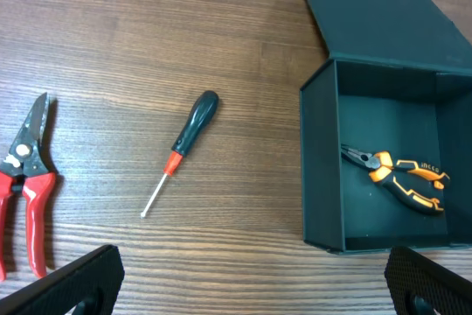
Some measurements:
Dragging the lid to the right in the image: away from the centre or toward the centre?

away from the centre

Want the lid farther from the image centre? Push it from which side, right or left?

left

